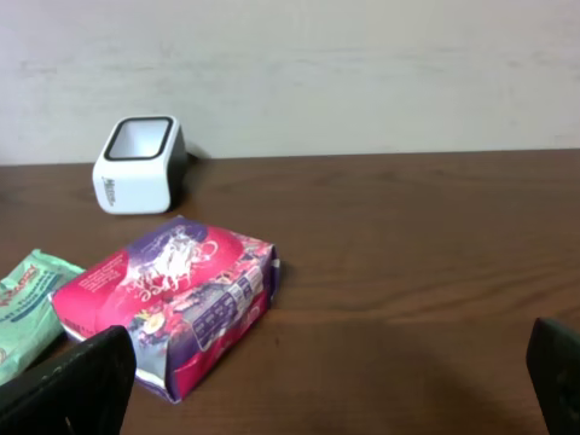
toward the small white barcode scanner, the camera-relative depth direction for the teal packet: farther
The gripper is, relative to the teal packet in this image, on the right.
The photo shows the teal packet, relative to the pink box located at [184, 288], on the left.
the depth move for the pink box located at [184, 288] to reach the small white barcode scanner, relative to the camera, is farther
